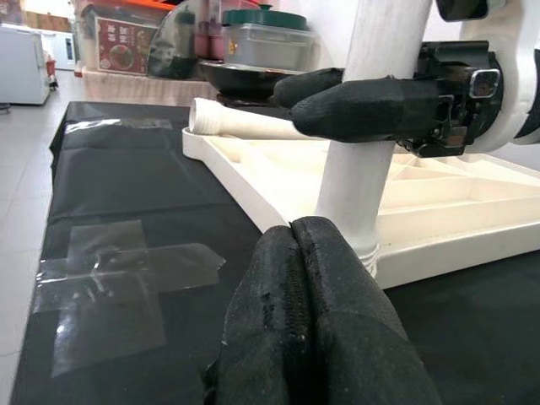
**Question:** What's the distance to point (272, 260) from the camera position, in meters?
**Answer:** It's 0.075 m away.

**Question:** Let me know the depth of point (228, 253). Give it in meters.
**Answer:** Estimated at 0.291 m.

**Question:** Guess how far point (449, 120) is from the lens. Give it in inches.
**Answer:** Estimated at 6.8 in.

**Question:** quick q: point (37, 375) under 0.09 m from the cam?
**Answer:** No.

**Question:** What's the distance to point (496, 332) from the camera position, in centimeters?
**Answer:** It's 24.6 cm away.

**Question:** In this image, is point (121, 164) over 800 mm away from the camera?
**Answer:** No.

